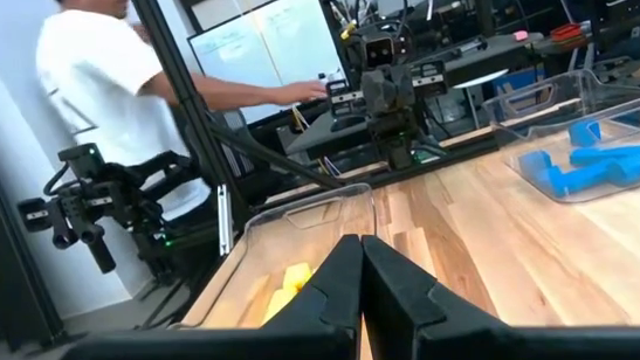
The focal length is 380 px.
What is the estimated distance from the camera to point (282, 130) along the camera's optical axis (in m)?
3.086

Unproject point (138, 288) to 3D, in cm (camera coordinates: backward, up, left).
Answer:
(-275.6, -78.5, 131.2)

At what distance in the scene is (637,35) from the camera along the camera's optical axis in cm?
258.9

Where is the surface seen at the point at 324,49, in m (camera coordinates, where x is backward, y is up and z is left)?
(-2.888, 0.986, -0.038)

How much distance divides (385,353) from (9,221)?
10.272 ft

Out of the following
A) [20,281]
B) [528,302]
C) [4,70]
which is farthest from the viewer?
[20,281]

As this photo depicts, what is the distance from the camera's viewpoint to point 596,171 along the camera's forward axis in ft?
1.513

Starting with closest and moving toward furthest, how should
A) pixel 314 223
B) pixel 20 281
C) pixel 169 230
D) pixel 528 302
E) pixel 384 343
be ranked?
pixel 384 343
pixel 528 302
pixel 314 223
pixel 169 230
pixel 20 281

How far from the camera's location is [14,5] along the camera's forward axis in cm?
233.1

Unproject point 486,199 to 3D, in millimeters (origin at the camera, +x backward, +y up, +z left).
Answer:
(-549, -28, -243)

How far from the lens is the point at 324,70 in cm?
293.0

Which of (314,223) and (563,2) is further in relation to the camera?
(563,2)

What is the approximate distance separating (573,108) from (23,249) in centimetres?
313.3

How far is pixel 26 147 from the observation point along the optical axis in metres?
2.320

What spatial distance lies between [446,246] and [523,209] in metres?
0.115

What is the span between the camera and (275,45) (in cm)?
291.9

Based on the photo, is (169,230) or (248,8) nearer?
(169,230)

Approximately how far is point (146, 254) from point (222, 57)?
239.5 cm

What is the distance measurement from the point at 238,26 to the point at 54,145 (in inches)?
59.06

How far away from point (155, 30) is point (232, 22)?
7.967 ft

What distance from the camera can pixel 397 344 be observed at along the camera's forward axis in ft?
0.224

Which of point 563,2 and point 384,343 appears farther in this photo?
point 563,2

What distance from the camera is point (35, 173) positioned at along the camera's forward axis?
2365mm
